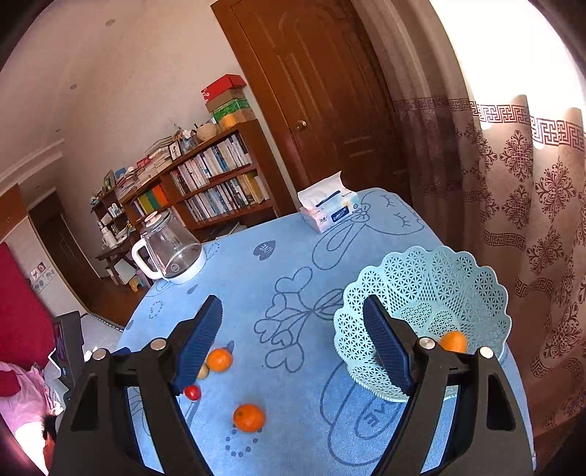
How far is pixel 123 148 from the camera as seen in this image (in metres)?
1.663

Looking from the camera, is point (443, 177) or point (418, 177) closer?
point (443, 177)

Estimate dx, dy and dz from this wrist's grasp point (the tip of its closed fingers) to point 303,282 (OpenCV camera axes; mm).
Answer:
(23, 41, 282)

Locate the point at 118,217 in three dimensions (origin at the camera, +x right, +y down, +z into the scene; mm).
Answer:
(-2065, -272, 2118)

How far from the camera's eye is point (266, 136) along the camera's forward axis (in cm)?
137.7

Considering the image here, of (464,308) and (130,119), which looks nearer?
(464,308)

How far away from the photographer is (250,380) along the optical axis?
27.7 cm

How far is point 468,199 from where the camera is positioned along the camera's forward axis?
0.747 metres

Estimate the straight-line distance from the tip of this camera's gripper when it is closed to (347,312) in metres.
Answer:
0.166

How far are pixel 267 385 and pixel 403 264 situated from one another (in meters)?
0.258

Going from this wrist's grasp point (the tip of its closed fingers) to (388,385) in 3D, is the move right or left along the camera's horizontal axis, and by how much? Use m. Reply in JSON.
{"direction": "right", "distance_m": 0.101}

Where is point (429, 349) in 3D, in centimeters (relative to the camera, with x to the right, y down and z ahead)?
(5.3, 4.2, 6.6)

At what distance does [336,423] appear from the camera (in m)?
0.186

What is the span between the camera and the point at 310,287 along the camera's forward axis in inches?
15.43

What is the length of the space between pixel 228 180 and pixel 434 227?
1.278 metres

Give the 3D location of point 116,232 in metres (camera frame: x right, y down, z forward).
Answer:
(-2.091, -0.091, 2.112)

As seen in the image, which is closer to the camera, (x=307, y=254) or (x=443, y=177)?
(x=307, y=254)

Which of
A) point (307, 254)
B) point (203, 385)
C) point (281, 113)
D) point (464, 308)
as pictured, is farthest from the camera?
point (281, 113)

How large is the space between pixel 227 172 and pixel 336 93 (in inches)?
33.12

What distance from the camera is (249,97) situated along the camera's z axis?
1.241 meters

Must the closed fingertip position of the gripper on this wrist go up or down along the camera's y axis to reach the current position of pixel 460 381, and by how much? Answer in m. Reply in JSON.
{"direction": "down", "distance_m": 0.018}

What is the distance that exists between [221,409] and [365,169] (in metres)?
1.402

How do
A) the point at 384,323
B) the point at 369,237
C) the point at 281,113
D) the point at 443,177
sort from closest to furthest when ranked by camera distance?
the point at 384,323 → the point at 369,237 → the point at 443,177 → the point at 281,113

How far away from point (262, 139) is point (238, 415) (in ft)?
4.645

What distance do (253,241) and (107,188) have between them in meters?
2.580

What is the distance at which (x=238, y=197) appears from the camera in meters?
1.499

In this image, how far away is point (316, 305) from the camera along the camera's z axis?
0.353 metres
